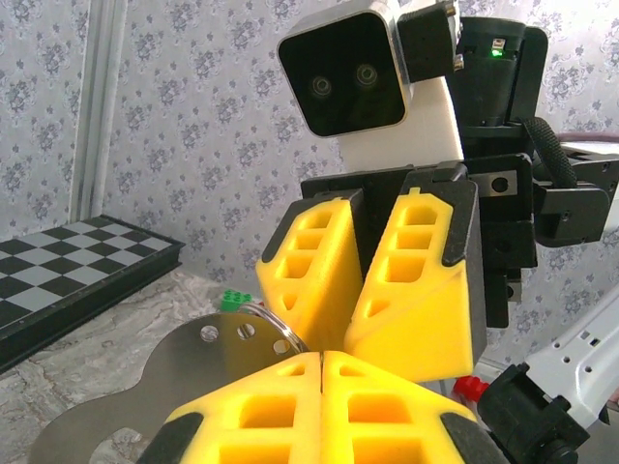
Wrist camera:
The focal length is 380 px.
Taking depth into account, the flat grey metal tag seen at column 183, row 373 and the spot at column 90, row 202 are 792 mm apart.
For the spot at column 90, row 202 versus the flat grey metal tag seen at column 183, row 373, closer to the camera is the flat grey metal tag seen at column 183, row 373.
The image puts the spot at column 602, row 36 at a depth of 558 mm.
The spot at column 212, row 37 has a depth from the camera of 661 mm.
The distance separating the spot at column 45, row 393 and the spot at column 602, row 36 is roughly 852 mm.
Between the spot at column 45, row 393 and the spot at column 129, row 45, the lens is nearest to the spot at column 45, row 393.
